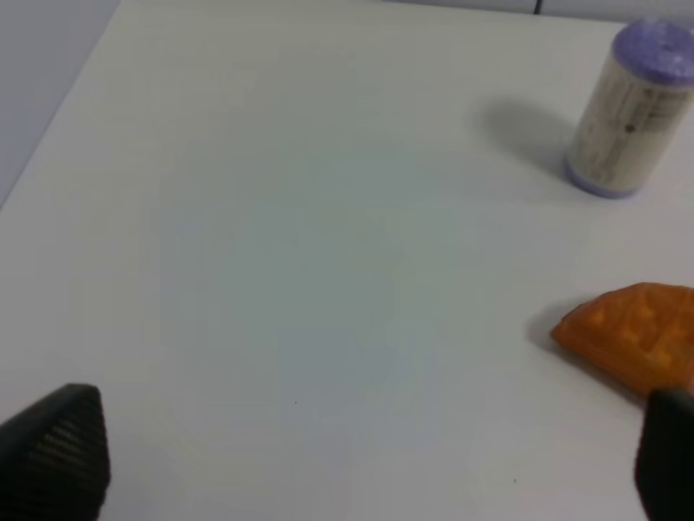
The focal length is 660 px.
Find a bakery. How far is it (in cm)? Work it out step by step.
Position in the image: (634, 331)
Endpoints: (621, 288), (621, 384)
Span in pixels = 384 - 288 = 96 px
Physical span: about 6.2 cm
Depth = focal length * physical span / span in pixels = 660 * 6.2 / 96 = 42.6 cm
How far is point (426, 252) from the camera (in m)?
0.477
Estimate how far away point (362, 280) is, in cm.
46.0
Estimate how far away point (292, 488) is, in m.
0.367
